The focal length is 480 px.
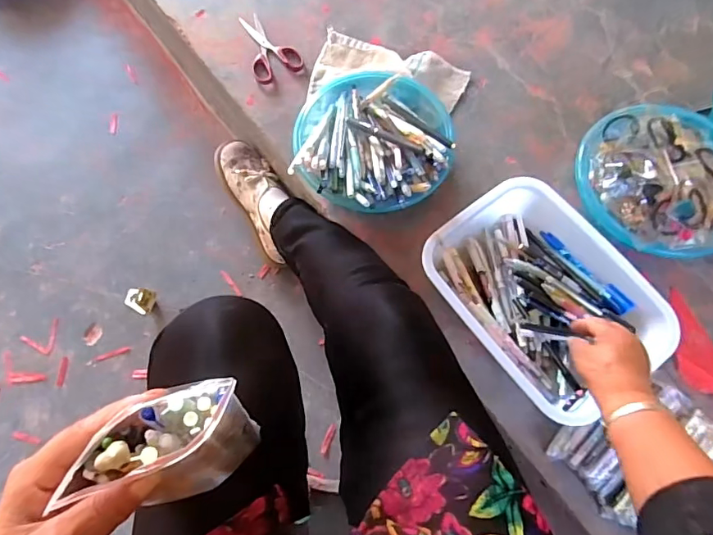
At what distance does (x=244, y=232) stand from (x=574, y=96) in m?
0.615

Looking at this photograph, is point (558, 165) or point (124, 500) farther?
point (558, 165)

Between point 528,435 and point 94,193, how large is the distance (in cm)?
87.2

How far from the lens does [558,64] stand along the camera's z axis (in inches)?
32.80

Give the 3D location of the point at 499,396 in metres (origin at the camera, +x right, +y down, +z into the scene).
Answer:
(0.191, 0.174, 0.656)

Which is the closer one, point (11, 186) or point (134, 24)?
point (11, 186)

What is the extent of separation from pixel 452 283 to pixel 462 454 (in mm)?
266

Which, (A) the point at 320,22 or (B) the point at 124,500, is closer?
(B) the point at 124,500

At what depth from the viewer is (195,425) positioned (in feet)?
0.854

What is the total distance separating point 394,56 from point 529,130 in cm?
25.1

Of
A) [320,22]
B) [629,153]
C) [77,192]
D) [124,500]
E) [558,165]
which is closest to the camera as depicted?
[124,500]

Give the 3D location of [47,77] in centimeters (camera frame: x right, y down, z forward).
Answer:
(-68.3, -41.9, 102.5)

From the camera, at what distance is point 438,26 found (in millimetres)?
849

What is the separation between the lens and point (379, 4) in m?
0.858

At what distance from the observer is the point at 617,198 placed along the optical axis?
656mm

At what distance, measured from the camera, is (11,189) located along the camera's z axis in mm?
910

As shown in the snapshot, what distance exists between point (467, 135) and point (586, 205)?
8.41 inches

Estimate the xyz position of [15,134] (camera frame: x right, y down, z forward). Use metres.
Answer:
(-0.712, -0.278, 0.967)

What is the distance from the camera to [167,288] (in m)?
0.858

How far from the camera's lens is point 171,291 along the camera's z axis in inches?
33.78

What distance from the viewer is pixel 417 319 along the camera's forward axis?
50.6 cm

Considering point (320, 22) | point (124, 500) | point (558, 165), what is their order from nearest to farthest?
point (124, 500), point (558, 165), point (320, 22)

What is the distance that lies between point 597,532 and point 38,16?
1.422 meters
